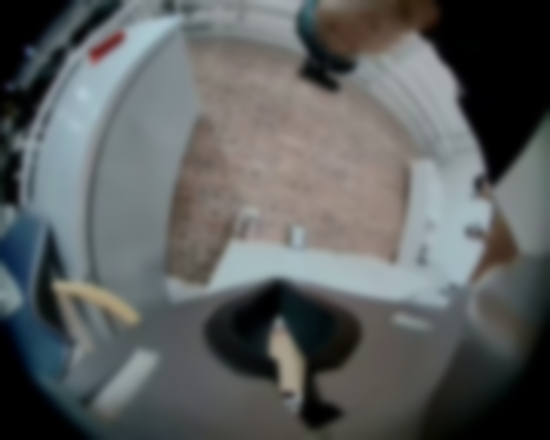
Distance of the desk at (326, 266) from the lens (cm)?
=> ~58.6 cm
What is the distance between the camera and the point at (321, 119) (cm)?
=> ~82.3 cm
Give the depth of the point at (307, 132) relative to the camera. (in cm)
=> ~80.8 cm
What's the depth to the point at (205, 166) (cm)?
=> ~69.0 cm
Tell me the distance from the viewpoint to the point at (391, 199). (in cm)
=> ~107.7 cm
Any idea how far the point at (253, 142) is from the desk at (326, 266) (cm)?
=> ~81.6 cm
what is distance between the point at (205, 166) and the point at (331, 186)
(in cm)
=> ~84.2 cm
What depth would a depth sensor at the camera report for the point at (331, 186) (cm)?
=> ~88.8 cm
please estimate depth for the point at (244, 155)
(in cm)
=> ~73.6 cm
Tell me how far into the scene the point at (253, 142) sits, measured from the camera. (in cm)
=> ~73.8 cm
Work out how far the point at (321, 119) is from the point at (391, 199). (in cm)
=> ~104.5 cm
